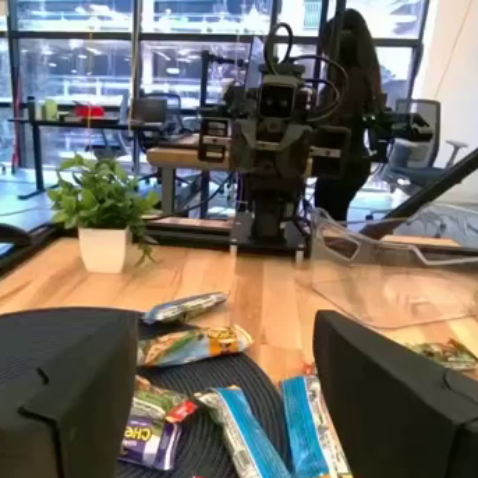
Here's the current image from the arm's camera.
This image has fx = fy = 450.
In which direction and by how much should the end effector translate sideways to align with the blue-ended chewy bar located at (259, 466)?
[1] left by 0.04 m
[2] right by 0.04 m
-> 2
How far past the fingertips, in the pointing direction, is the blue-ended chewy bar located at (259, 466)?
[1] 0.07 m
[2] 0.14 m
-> 2
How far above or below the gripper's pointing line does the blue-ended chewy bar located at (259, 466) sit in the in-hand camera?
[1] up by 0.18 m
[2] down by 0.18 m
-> 2
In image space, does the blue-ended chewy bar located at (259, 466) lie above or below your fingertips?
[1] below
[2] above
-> 1
